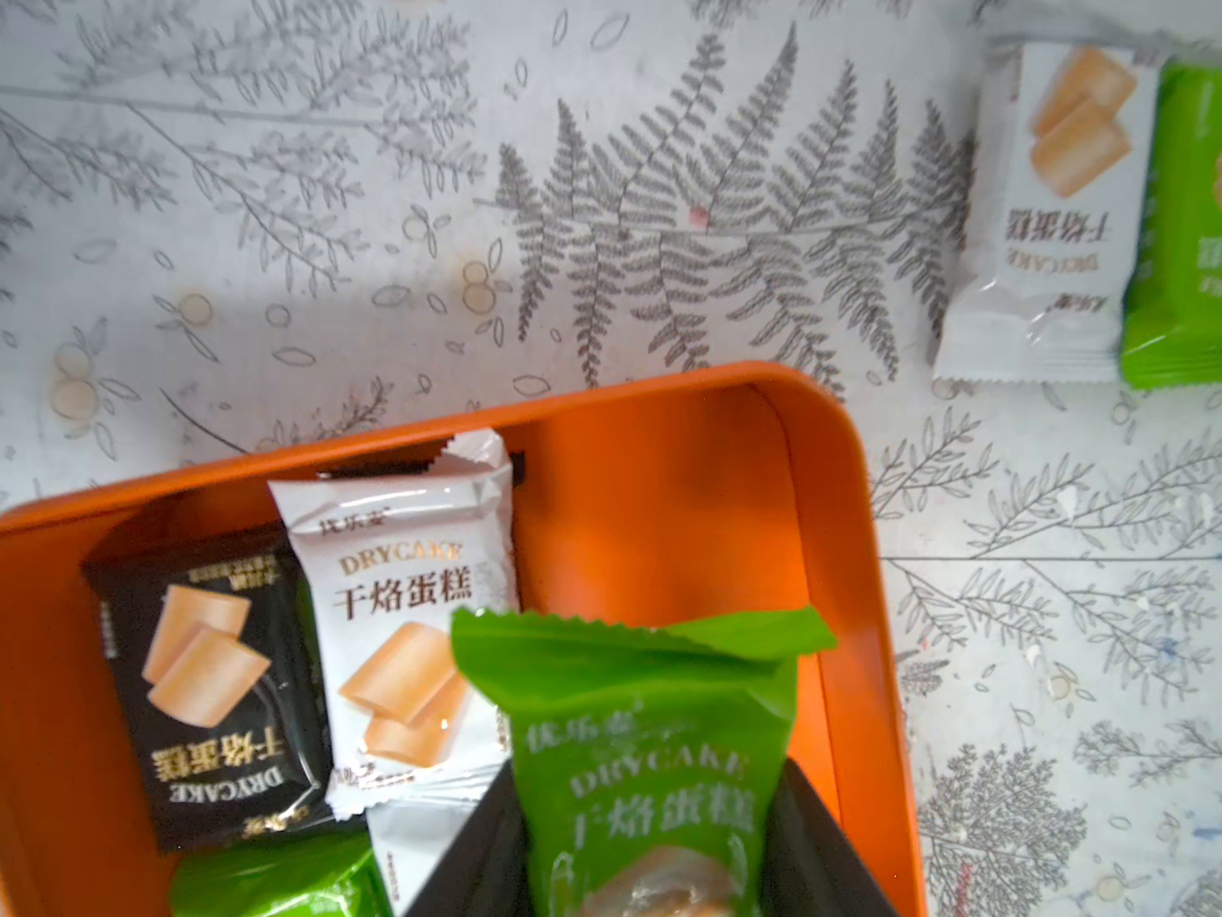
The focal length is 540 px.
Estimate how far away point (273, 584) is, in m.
0.129
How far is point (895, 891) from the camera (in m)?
0.129
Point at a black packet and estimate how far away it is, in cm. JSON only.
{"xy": [234, 777], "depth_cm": 13.2}
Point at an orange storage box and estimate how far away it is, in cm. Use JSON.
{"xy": [691, 495], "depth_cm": 16.0}
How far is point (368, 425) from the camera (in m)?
0.156
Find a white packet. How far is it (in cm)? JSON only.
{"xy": [401, 543], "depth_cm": 12.8}
